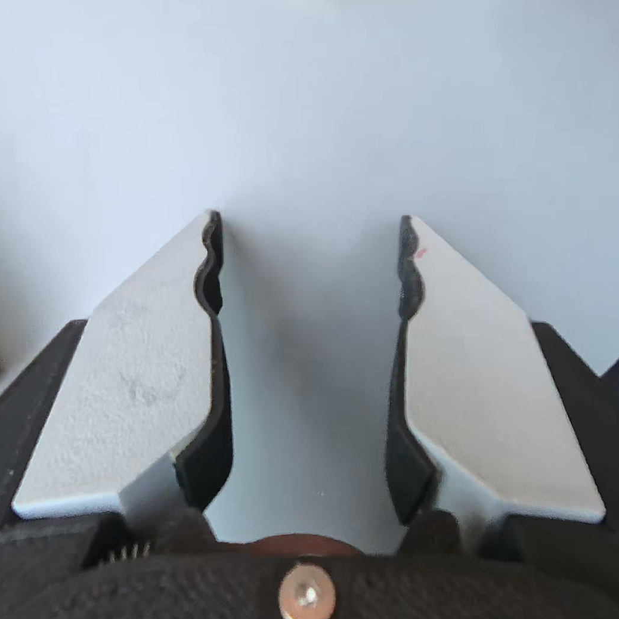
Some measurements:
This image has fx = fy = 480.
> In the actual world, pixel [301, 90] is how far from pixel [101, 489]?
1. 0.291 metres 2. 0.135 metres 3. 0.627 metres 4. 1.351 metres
2. 0.135 metres
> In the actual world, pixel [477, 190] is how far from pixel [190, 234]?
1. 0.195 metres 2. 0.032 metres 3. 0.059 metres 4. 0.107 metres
4. 0.107 metres
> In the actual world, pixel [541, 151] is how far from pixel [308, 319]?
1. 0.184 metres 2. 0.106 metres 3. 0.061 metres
2. 0.106 metres
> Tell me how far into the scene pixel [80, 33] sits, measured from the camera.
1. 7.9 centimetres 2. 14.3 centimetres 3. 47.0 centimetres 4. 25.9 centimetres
2. 14.3 centimetres
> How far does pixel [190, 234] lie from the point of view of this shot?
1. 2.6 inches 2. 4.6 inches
2. 4.6 inches
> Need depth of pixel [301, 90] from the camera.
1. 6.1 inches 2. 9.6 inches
1. 6.1 inches
